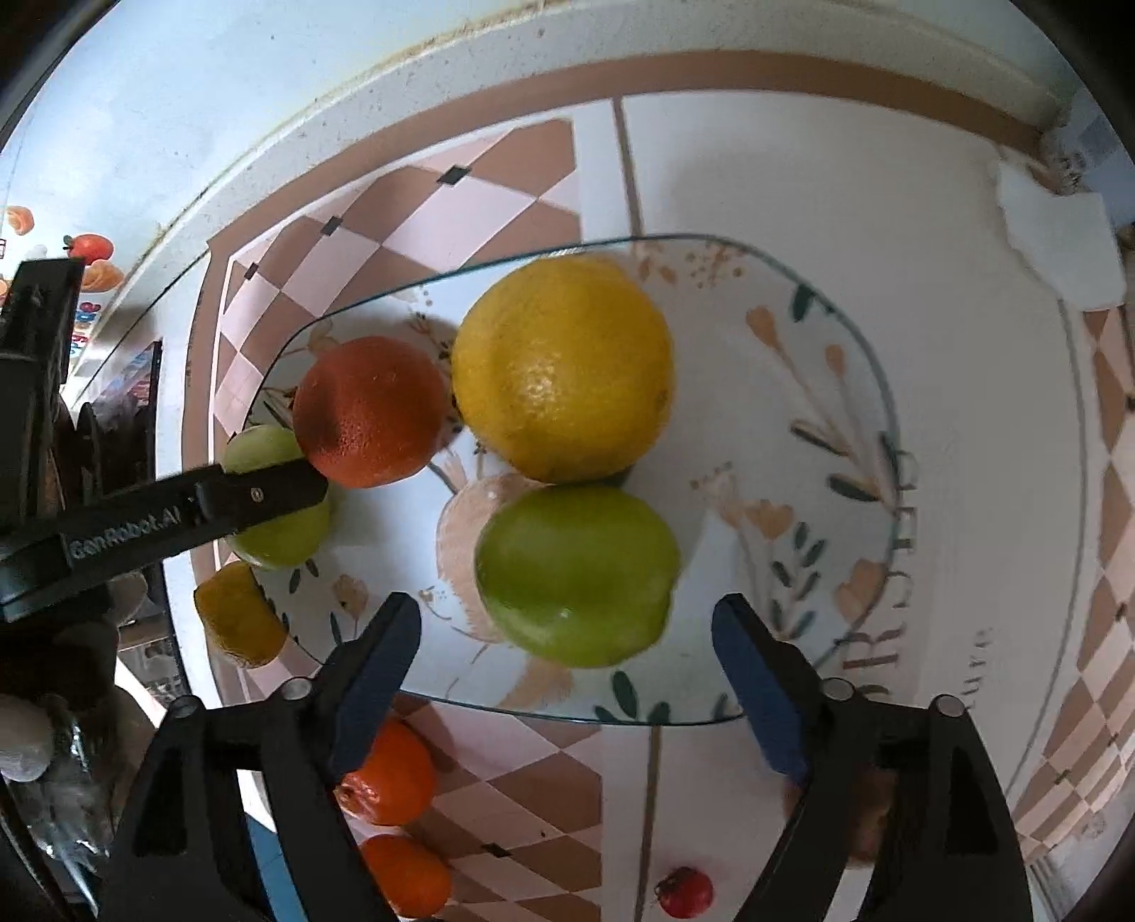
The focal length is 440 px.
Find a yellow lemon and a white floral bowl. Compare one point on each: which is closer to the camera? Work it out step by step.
Yellow lemon: at (563, 369), depth: about 9.7 cm
White floral bowl: at (781, 497), depth: about 13.4 cm
Comparison: 9.7 < 13.4
Answer: yellow lemon
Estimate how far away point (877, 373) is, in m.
0.106
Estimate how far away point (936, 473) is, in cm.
12.4
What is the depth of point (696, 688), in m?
0.132
